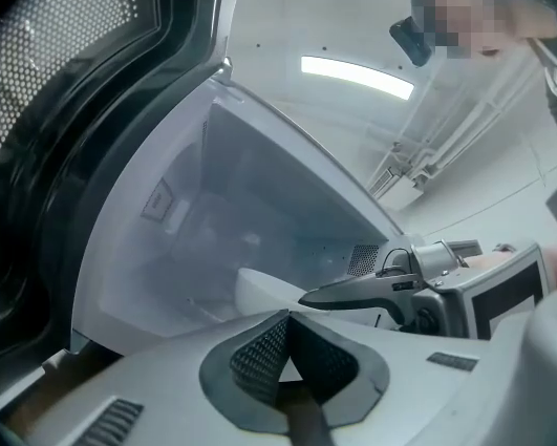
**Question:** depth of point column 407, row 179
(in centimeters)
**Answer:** 208.8 centimeters

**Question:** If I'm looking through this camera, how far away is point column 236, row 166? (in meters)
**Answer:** 0.201 meters

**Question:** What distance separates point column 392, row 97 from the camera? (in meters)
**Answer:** 1.562 meters

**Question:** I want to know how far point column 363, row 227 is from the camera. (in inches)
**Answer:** 7.9 inches

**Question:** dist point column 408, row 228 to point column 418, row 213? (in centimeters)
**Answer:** 34.3 centimeters

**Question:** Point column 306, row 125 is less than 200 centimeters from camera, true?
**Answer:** nope

